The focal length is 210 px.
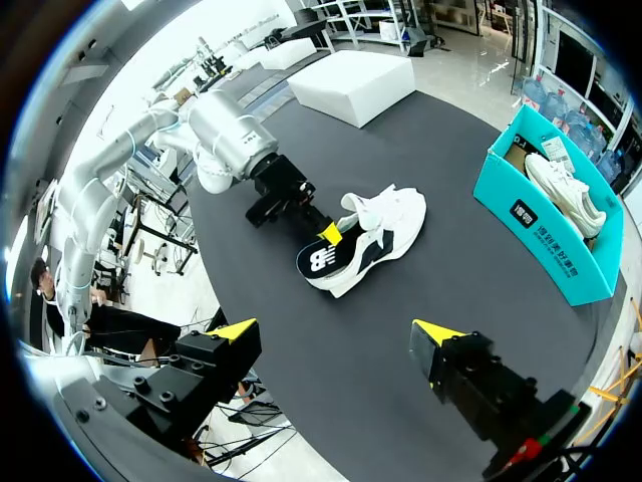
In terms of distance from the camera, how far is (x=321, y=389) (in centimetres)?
38.3

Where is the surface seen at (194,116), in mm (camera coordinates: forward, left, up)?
(284, 278, 255)

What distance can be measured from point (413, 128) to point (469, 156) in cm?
18.8

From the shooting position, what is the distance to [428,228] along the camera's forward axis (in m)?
0.43

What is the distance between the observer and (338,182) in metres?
0.54

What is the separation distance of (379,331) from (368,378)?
0.10 meters

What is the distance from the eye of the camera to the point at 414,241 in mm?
427

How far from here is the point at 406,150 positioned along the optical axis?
1.664 ft

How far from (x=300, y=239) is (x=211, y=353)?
46.2 cm

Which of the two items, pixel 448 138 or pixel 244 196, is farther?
pixel 244 196

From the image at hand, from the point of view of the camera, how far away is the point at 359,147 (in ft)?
1.84

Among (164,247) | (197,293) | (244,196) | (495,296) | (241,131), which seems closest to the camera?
(241,131)

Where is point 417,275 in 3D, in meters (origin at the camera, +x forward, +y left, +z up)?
(0.403, -0.166, -0.058)

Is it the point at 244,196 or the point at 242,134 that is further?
the point at 244,196

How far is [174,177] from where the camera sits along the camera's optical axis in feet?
5.61

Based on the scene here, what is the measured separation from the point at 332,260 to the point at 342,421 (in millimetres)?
357

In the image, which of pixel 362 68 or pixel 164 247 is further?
pixel 164 247

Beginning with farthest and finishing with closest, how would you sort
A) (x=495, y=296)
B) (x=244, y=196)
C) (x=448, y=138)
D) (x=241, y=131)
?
(x=244, y=196)
(x=448, y=138)
(x=495, y=296)
(x=241, y=131)

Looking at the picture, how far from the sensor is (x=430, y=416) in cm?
29.3

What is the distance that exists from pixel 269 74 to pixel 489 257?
168.9 centimetres

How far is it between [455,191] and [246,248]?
1.892ft

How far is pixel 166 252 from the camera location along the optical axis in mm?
2071

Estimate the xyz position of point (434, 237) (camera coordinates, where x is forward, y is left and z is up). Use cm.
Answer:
(41.5, -21.1, 2.0)
